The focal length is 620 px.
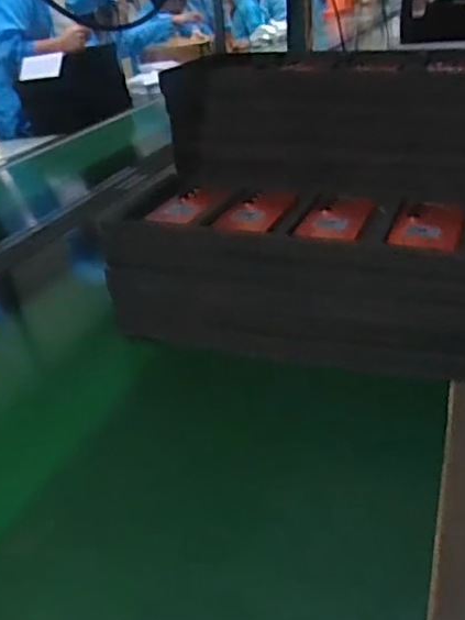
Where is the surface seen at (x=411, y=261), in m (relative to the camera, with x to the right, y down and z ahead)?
(0.204, -0.055, 0.706)

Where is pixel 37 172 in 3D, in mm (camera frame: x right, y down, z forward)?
(-688, -485, 2207)

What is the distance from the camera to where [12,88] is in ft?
7.41

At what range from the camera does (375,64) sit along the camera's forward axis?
95.1cm

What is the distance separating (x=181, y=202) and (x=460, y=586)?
0.98 m

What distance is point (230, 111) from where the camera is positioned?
0.91 meters

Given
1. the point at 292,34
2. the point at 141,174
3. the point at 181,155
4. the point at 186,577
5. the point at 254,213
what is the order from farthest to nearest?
the point at 141,174
the point at 292,34
the point at 181,155
the point at 254,213
the point at 186,577

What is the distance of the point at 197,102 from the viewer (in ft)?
2.98

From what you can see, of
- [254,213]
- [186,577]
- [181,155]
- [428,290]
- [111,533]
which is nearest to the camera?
[186,577]

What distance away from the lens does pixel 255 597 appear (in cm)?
49.8

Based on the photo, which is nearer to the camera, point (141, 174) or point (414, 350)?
point (414, 350)

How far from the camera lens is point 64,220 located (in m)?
1.38

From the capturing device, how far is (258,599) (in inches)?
19.51

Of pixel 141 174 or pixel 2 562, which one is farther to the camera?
pixel 141 174

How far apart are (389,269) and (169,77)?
1.442ft

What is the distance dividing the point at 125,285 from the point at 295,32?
723 millimetres

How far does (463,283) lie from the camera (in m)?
0.69

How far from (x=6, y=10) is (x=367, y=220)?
1920mm

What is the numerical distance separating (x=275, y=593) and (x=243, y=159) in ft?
2.09

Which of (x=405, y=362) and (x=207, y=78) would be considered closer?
(x=405, y=362)

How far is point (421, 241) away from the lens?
73.6 centimetres

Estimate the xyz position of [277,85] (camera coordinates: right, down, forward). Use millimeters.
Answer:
(64, -317, 892)

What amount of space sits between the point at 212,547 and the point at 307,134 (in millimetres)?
606
